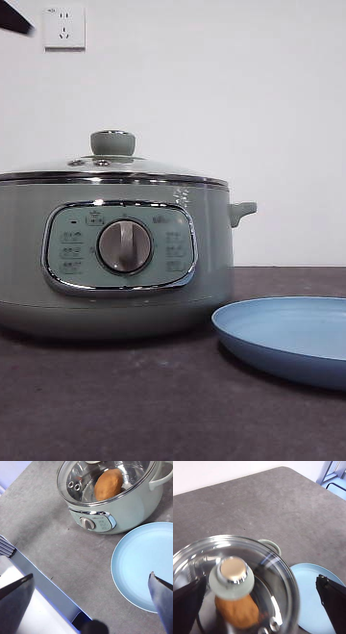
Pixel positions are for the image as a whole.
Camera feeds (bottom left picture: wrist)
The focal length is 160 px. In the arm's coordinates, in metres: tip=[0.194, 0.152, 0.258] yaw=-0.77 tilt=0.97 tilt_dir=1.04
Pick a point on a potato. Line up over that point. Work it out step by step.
Potato: at (108, 483)
Going straight down, the gripper lands at: (132, 621)
Gap right in the image ≈ -0.005 m
Gap up in the image ≈ 0.289 m
Image right, in the arm's axes = (cos(yaw), sin(yaw)) = (cos(-0.77), sin(-0.77)) = (0.718, -0.696)
Image up, in the arm's axes = (-sin(yaw), cos(yaw)) = (0.696, 0.718)
Move = gap right × image right + gap up × image up = -0.005 × (0.718, -0.696) + 0.289 × (0.696, 0.718) = (0.198, 0.211) m
New position = tip + move = (0.194, 0.152) + (0.198, 0.211) = (0.392, 0.363) m
Length of the move = √(0.198² + 0.211²) = 0.289 m
Lined up already (within 0.02 m)? 0.289 ≥ 0.02, so no
